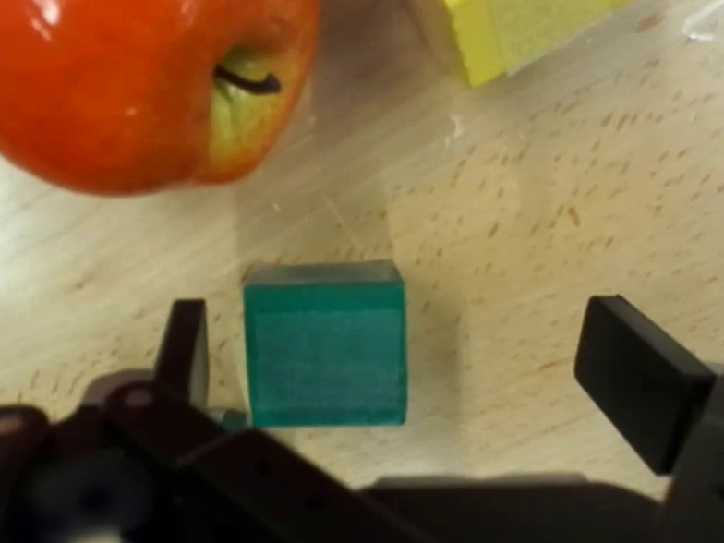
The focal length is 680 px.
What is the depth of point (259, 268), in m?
0.190
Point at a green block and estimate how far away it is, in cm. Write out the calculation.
Pixel: (326, 308)
Endpoints: (323, 264), (328, 425)
Size in the image = √((328 − 323)² + (425 − 264)²) = 161 px
Real size ≈ 4.2 cm
Depth = focal length × real size ÷ size in the image = 680 × 4.2 ÷ 161 = 17.7 cm
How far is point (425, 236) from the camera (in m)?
0.186
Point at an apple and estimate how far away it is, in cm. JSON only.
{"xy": [121, 68], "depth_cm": 11.4}
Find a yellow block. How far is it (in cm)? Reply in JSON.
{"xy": [498, 11], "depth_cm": 13.8}
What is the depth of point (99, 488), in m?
0.112
